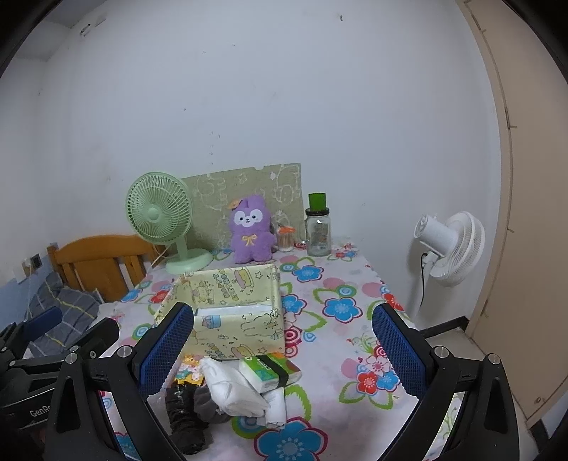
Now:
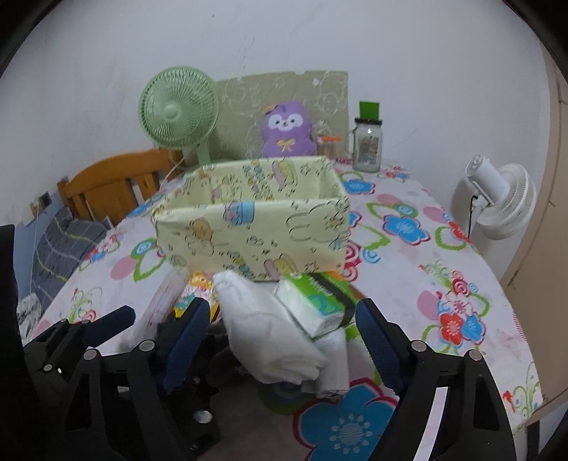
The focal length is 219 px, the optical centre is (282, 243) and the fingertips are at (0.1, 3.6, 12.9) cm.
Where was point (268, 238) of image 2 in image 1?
[231, 335]
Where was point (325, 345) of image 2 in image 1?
[269, 397]
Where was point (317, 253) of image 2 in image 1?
[264, 342]
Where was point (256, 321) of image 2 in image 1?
[224, 385]
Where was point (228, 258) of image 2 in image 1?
[208, 346]
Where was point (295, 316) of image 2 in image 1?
[249, 381]
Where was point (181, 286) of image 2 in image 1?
[178, 364]
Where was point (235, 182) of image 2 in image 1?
[208, 285]
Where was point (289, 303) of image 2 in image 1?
[245, 374]
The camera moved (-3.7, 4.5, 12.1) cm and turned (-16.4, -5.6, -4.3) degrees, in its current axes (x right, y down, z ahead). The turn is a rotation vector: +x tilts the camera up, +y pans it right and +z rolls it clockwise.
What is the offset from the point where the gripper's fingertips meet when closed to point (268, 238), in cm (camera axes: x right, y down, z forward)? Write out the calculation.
Same point in image 1: (231, 335)
Lens distortion: too large to triangulate
Depth by eye ≈ 19.8 cm
Right of the camera = (x − centre x) × depth / focal length = (268 − 282) × 19.8 / 219 = -1.3 cm
Down from the camera = (y − centre y) × depth / focal length = (238 − 243) × 19.8 / 219 = -0.5 cm
From the fingertips = (right, down, depth) − fingertips = (-1.3, -0.5, 19.8) − (0.1, 3.6, 12.9) = (-1.4, -4.1, 6.9) cm
Is that point where the fingertips would close? no
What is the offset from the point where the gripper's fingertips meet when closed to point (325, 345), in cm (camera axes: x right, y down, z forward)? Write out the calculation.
Same point in image 1: (269, 397)
Lens distortion: too large to triangulate
Depth by eye ≈ 15.5 cm
Right of the camera ≈ 3.3 cm
Down from the camera ≈ 8.0 cm
From the fingertips = (right, down, depth) − fingertips = (3.3, 8.0, 15.5) − (0.1, 3.6, 12.9) = (3.2, 4.4, 2.6) cm
Is that point where the fingertips would close? no
